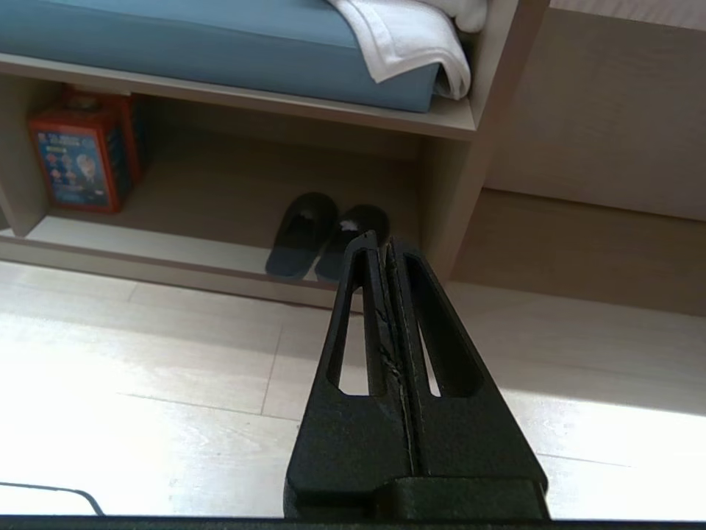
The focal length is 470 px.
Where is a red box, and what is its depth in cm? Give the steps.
Pixel: (77, 137)
Edge pixels: (71, 105), (93, 211)
Size in the image = √((93 - 71)² + (211 - 105)²) = 108 px
Actual size ≈ 21.2 cm
Distance = focal length × actual size / size in the image = 470 × 21.2 / 108 = 92.3 cm
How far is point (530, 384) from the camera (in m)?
0.915
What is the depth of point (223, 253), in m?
0.964
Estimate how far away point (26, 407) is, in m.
0.764
